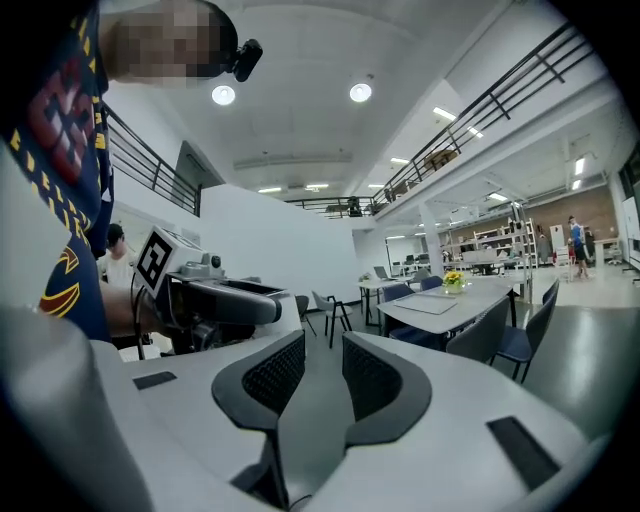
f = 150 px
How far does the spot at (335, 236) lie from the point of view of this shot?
405 centimeters
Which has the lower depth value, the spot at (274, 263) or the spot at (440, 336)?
the spot at (440, 336)
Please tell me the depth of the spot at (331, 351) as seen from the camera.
209 centimeters
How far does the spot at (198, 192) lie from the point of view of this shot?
345 centimeters
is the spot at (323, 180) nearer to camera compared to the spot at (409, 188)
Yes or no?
no
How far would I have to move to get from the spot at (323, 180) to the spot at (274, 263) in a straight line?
645 centimeters
